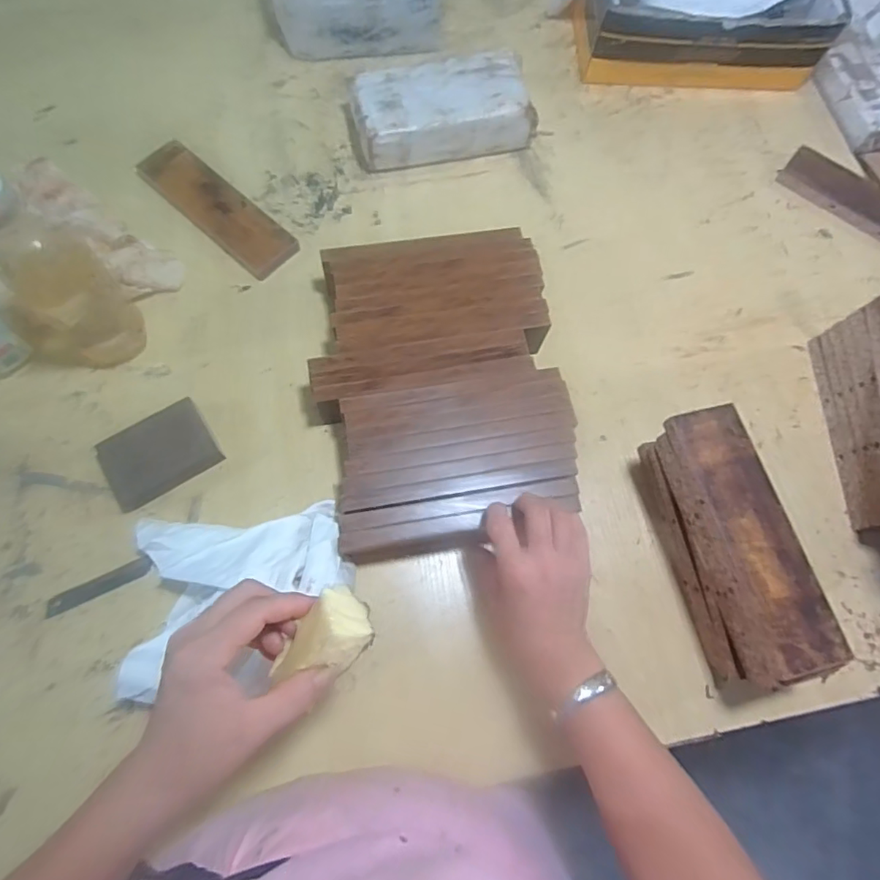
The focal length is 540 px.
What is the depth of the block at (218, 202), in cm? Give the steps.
Edge pixels: (153, 151), (282, 264)
Physical size: about 20.2 cm
Size in the image = sqrt((282 - 153)^2 + (264 - 151)^2) = 171 px
Distance = focal length * physical size / size in the image = 540 * 20.2 / 171 = 63.8 cm
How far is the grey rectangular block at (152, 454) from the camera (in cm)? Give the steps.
Edge pixels: (107, 482), (207, 426)
Physical size: about 11.4 cm
Size in the image = sqrt((207 - 107)^2 + (482 - 426)^2) = 115 px
Distance = focal length * physical size / size in the image = 540 * 11.4 / 115 = 53.5 cm
